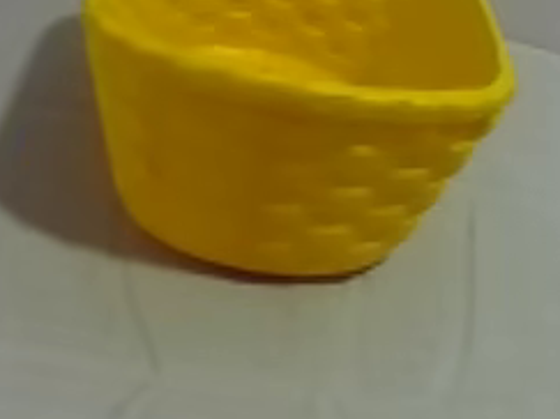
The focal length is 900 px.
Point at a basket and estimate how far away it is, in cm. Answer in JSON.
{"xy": [316, 123], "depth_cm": 33.4}
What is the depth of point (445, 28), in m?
0.469
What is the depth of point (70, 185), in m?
0.429
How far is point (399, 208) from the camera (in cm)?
39.0
